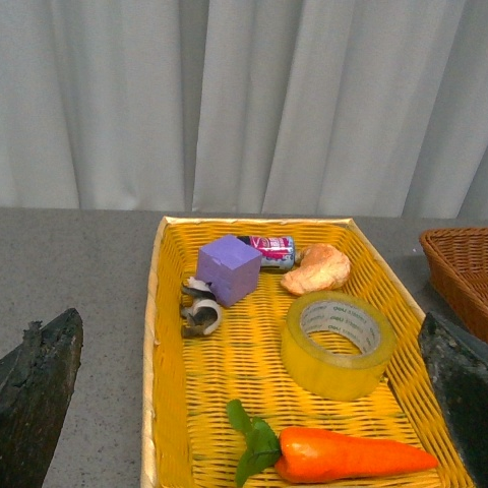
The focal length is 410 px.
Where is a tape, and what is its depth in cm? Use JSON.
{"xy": [331, 373], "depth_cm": 38.3}
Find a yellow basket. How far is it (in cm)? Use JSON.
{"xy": [150, 356], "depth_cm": 35.1}
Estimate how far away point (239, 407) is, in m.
0.359
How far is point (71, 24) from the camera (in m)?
0.574
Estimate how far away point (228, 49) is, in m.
0.556
